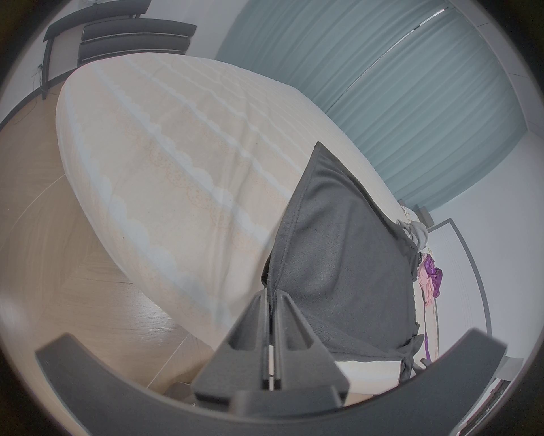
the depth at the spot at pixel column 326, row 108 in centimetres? ~123.2 cm
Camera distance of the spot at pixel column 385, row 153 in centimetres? ~121.7 cm
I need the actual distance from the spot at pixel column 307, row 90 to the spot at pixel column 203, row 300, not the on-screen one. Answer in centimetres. ~179.8 cm
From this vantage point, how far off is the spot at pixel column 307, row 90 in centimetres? ~119.0 cm
